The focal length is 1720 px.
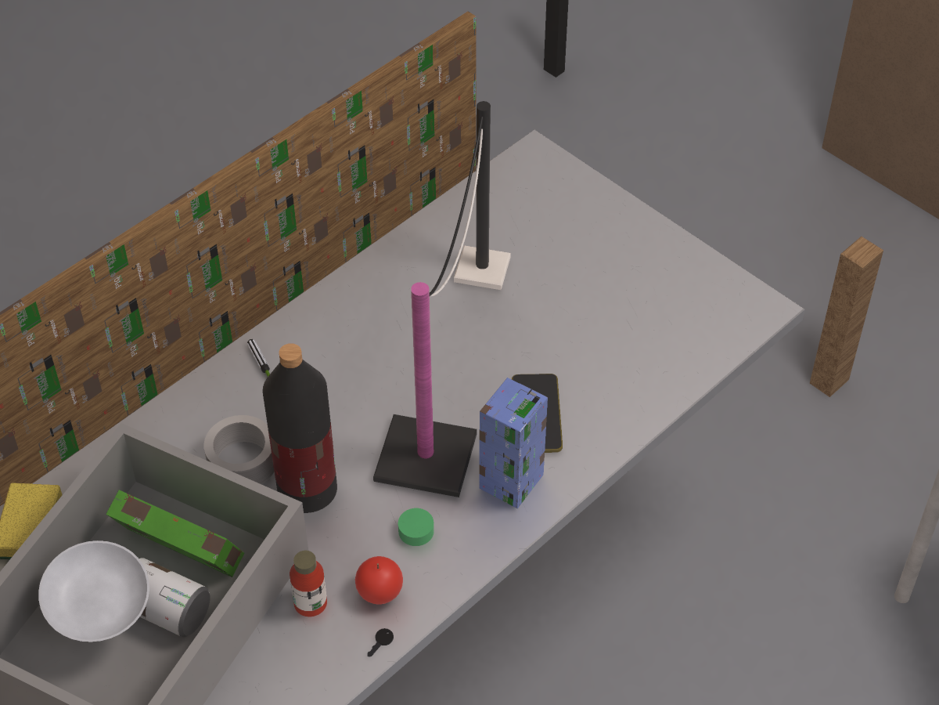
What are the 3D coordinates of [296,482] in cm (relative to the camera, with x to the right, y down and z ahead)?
(-24.5, 18.5, 243.9)

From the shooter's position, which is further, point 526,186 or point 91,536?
point 526,186

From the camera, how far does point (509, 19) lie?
168.90 inches

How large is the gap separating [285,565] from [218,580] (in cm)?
10.4

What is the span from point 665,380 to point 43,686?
1039 mm

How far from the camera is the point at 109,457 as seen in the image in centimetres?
242.6

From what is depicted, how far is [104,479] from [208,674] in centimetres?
34.0

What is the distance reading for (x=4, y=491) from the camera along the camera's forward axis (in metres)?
2.75

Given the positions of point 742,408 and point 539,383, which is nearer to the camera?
point 539,383

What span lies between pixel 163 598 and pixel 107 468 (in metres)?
0.23

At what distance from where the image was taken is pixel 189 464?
2.41m

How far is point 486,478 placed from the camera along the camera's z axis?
2.49 meters

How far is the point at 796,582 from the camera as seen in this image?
3.23m

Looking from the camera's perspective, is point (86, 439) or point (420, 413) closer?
point (420, 413)

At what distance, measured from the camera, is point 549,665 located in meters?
3.12

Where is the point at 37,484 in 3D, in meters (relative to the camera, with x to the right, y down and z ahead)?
(-0.625, 0.191, 2.491)

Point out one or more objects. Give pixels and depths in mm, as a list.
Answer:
- box [512, 442]: 2388 mm

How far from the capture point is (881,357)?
3.59 m
